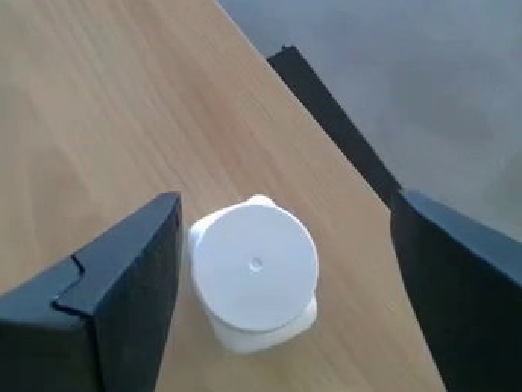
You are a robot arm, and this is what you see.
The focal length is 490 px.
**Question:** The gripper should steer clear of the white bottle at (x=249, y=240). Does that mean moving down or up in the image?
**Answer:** Up.

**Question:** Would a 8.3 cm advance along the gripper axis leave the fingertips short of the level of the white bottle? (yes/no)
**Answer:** No.

